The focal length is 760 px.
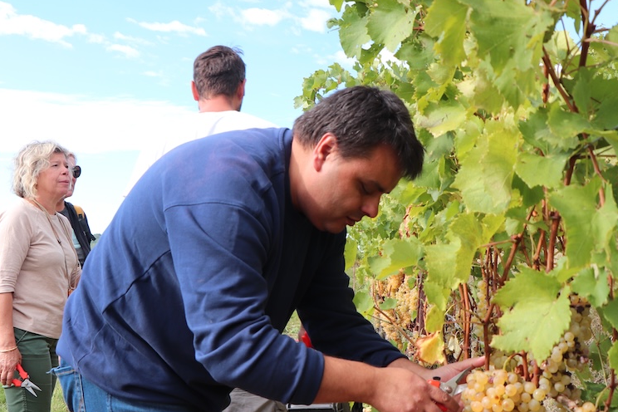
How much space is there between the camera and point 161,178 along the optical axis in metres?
1.75

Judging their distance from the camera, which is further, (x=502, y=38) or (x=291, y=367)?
(x=291, y=367)

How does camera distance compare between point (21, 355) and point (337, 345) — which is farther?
point (21, 355)

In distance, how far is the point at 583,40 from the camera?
134 centimetres

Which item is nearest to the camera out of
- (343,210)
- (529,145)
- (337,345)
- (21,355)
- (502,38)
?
(502,38)

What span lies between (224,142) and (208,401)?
0.69 m

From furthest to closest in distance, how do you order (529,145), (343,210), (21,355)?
(21,355) → (343,210) → (529,145)

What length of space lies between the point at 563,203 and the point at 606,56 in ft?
1.19

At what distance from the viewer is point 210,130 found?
3.12 meters

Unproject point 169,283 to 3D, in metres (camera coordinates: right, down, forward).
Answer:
(-0.33, 0.18, 1.77)

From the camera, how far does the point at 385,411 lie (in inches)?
62.4

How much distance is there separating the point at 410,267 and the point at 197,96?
66.6 inches

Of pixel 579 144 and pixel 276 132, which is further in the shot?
pixel 276 132

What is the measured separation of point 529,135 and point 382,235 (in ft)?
11.0

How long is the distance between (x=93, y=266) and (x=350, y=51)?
3.24ft

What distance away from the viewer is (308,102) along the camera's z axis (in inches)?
200

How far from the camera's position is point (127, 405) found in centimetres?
186

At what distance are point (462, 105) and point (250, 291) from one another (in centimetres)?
66

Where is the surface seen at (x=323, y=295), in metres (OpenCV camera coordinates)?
(0.04, 0.25, 2.16)

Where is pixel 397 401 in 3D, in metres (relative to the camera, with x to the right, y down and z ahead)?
(0.19, 0.41, 1.59)

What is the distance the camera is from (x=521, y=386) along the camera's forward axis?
1573mm

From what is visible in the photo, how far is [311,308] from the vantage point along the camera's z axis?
2.17m

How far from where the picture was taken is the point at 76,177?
3.76 m
